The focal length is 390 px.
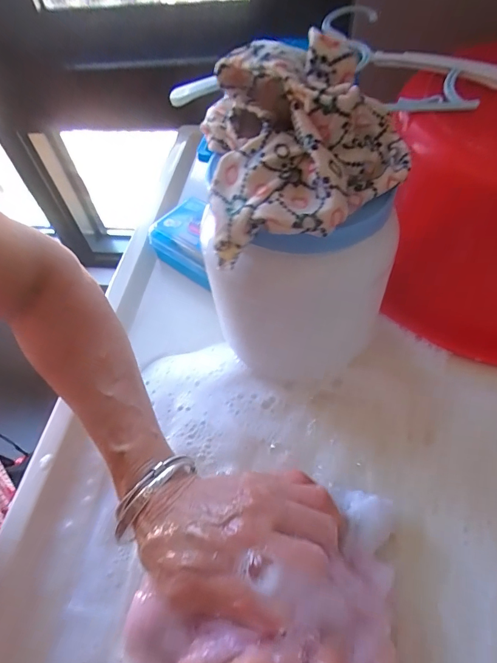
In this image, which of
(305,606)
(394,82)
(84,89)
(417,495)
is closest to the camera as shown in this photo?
(305,606)

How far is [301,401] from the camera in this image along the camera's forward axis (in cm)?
33.4

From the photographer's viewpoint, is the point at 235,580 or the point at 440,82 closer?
the point at 235,580

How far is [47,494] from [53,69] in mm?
651

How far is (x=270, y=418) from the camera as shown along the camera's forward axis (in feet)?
1.088

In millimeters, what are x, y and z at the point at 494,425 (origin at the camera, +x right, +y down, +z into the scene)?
(196, 75, 311)

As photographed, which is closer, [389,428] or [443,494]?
[443,494]

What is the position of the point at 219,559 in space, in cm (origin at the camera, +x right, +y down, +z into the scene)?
(-1.6, 12.1, 20.7)

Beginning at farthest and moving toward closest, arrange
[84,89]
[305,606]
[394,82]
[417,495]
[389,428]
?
[84,89] > [394,82] > [389,428] > [417,495] > [305,606]

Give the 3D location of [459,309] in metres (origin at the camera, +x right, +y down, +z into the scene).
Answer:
(0.193, -0.020, 0.357)

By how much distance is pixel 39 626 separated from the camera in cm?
26.1

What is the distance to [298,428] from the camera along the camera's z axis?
12.77 inches

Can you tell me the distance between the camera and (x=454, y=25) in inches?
16.10

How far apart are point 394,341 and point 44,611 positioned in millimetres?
338

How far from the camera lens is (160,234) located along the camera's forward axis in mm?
417

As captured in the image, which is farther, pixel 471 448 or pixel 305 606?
pixel 471 448

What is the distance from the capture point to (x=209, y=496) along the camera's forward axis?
23.9 cm

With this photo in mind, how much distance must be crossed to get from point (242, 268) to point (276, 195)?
0.196 feet

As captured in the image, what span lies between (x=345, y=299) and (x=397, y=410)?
0.377 ft

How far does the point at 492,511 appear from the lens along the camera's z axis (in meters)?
0.283

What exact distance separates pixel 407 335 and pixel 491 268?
8.6 centimetres

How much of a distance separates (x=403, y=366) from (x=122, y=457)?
24.2 centimetres

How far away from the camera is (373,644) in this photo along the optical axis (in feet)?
0.672
